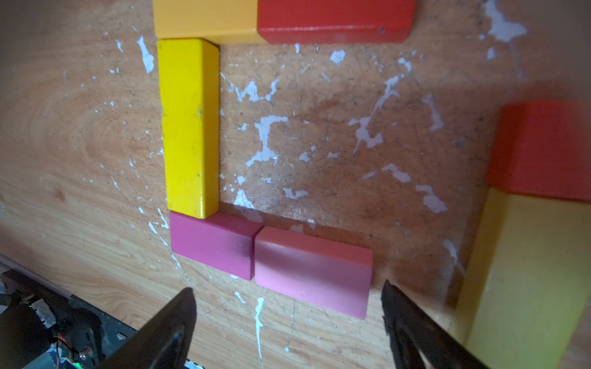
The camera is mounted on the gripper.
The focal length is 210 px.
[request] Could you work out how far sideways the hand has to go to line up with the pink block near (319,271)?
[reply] right 0.6 inches
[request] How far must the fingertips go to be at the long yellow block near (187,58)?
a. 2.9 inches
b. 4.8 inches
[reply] b
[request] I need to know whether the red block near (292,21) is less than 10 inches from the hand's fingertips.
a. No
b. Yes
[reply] b
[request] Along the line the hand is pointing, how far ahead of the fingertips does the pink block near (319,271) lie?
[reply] 0.5 inches
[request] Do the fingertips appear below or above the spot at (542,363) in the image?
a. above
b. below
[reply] a
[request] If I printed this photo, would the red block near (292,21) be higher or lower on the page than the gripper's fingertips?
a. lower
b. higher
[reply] b
